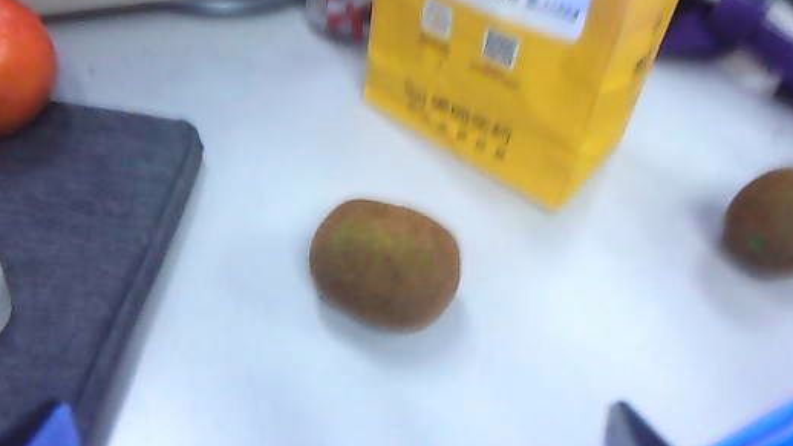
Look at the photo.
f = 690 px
distance from camera to the smaller kiwifruit at pixel x=386, y=262	12 inches
